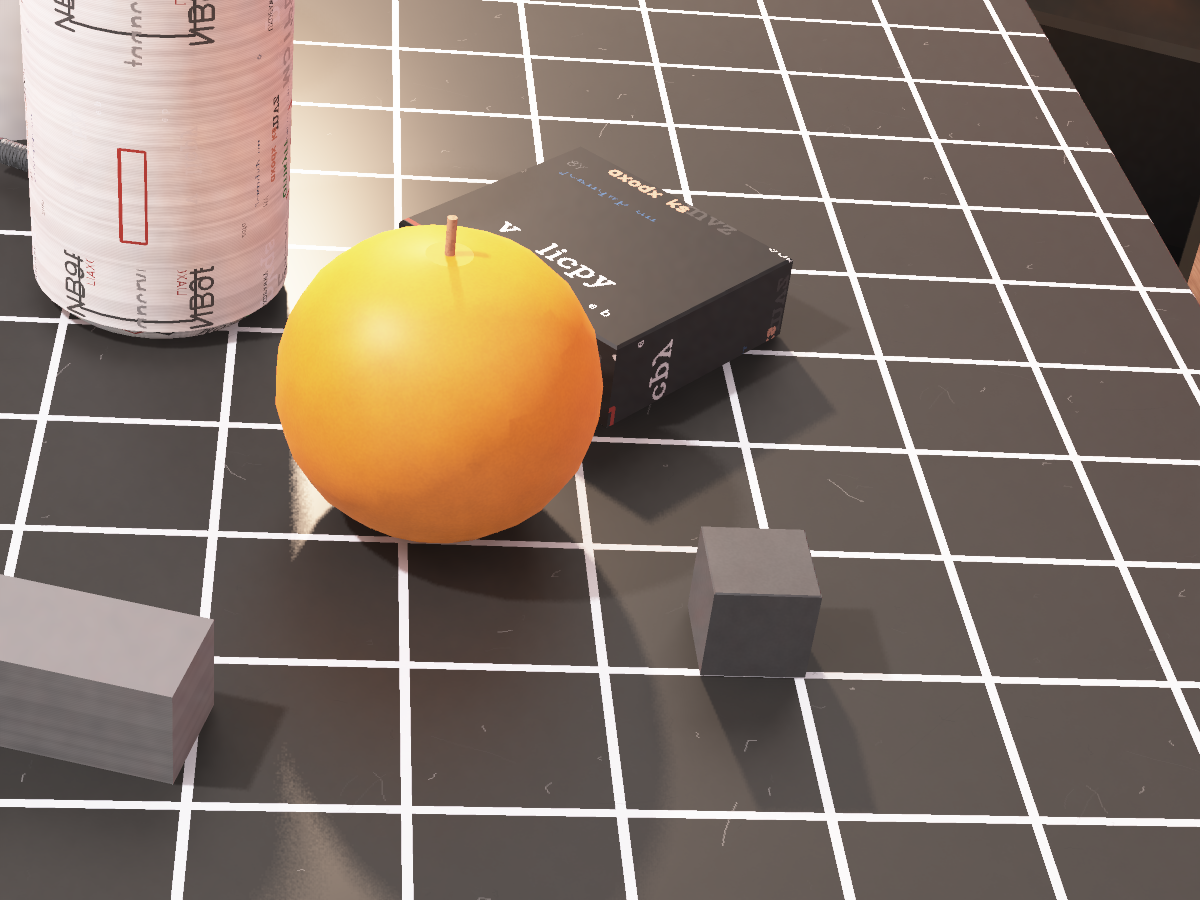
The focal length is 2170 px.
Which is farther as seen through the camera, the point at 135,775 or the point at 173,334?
the point at 173,334

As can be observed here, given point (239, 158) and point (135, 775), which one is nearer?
point (135, 775)

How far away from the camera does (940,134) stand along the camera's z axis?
2.556 ft

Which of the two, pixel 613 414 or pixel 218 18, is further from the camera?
pixel 613 414

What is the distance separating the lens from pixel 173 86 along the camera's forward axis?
0.568 metres

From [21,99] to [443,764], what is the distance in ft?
1.021

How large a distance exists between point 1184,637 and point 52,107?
0.329 meters

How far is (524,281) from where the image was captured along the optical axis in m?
0.527

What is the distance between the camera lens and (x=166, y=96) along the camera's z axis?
569 mm

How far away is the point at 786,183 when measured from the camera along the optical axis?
0.736 meters

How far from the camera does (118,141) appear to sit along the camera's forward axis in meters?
0.576

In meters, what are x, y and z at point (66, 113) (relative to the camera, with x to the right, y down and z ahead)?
(-0.142, -0.090, 0.578)

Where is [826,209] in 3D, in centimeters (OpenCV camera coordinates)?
(7.6, -8.0, 72.4)

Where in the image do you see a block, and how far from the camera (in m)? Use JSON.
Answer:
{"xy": [753, 602], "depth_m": 0.514}

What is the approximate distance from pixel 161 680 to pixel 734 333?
23.0cm

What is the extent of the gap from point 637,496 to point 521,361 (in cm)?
8.1

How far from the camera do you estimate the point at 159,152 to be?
57.9cm

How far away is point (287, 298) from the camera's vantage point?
64.4 cm
